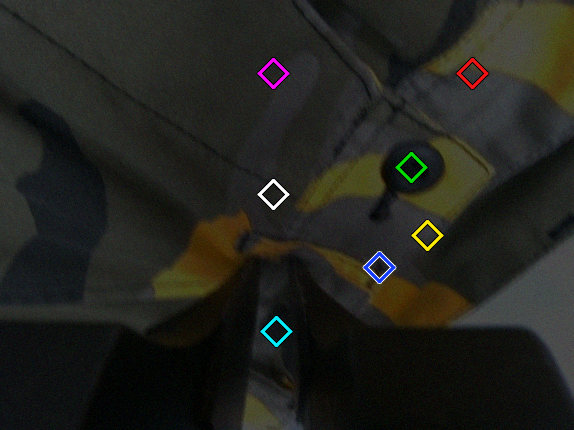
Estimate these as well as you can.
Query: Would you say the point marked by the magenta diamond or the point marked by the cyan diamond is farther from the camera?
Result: point marked by the cyan diamond
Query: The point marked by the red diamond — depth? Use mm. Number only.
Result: 93
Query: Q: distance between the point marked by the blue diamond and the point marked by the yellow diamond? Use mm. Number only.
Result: 22
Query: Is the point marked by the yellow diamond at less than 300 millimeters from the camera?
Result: yes
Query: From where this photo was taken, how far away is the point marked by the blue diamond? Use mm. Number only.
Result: 132
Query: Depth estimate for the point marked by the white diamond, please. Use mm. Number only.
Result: 117
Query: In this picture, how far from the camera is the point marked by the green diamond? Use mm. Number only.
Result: 106
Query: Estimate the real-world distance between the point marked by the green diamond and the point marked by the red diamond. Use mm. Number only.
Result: 29
